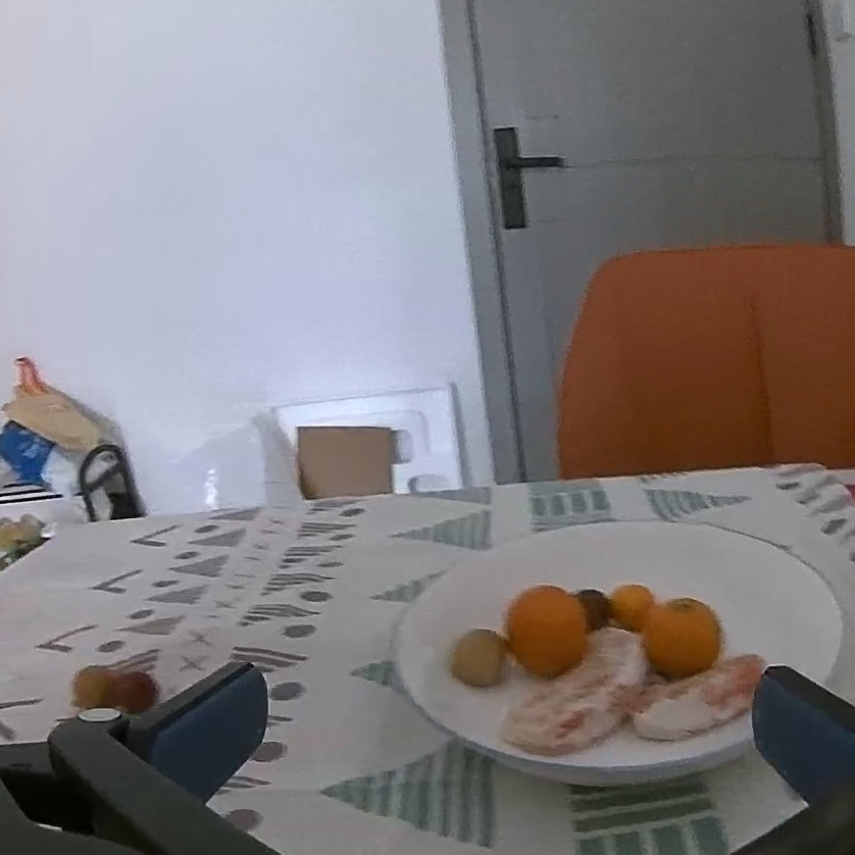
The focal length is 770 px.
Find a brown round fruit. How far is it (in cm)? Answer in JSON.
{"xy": [481, 653], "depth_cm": 35.7}
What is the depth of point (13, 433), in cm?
175.6
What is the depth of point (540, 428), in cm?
186.8
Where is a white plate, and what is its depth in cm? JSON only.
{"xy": [775, 607], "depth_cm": 36.2}
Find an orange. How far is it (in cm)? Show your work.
Pixel: (548, 616)
Edge pixels: (505, 632), (587, 632)
Apparent span = 587 - 505 = 82 px
Real span: about 3.9 cm
Distance = focal length * real span / apparent span = 770 * 3.9 / 82 = 36.6 cm
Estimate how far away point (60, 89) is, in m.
1.607
